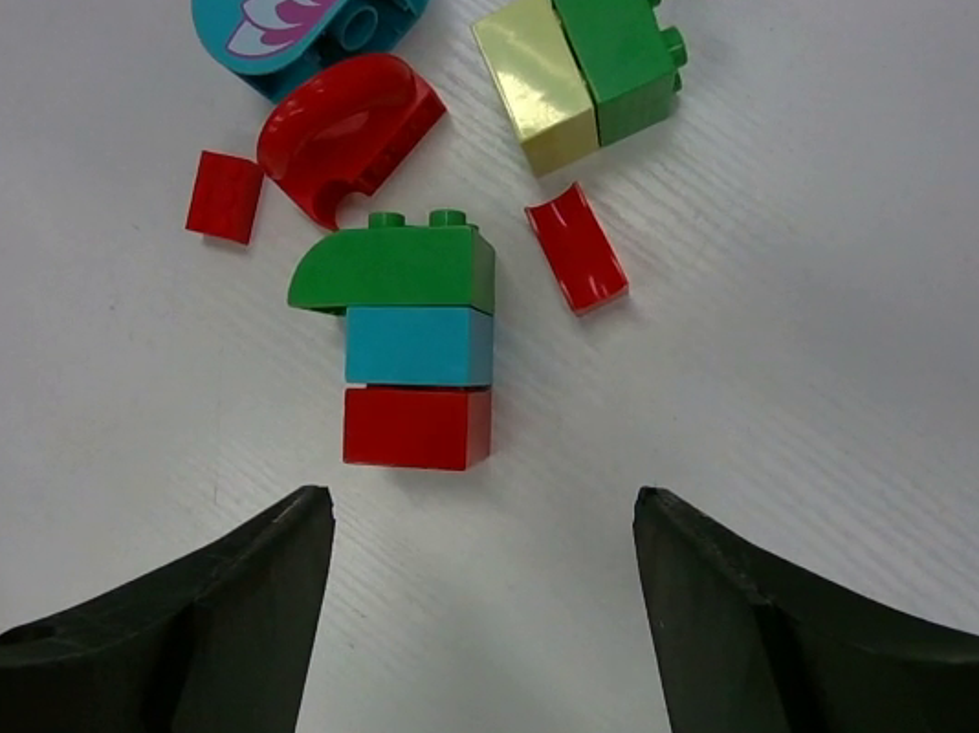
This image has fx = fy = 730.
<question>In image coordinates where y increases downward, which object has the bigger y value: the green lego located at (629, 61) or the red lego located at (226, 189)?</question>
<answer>the red lego</answer>
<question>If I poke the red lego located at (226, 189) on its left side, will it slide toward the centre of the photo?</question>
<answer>yes</answer>
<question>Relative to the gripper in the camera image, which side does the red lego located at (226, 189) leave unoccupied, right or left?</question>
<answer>right</answer>
